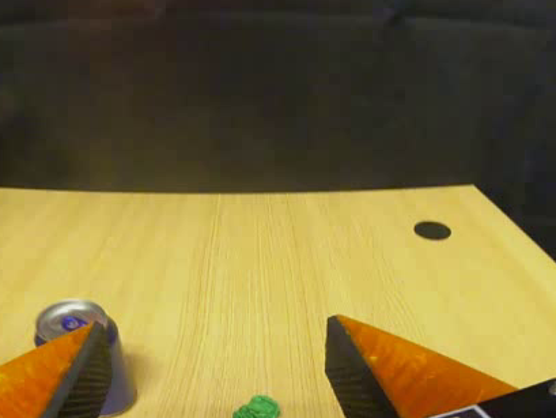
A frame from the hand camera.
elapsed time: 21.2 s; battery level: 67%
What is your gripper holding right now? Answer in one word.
Nothing
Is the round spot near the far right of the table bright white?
No, the round spot near the far right of the table is black.
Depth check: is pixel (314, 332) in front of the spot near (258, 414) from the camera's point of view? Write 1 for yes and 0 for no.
0
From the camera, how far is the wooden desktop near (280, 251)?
About 50.3cm
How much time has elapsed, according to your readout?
The elapsed time is 21.2 s.
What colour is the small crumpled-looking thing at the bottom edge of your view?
The small crumpled-looking thing is green.
